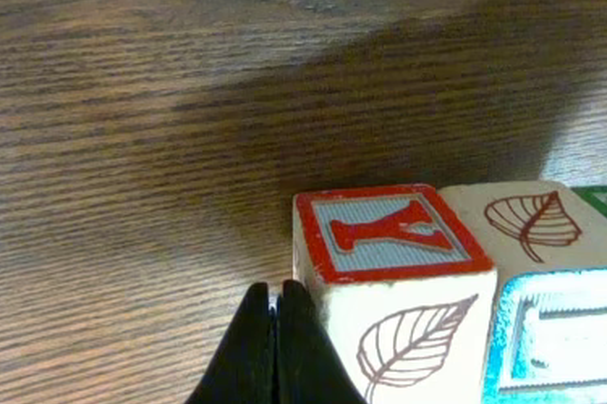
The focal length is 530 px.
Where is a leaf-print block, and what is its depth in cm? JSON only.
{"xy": [394, 265], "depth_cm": 8.6}
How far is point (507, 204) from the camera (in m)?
0.108
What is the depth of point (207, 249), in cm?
10.6
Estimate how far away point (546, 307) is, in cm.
8.9
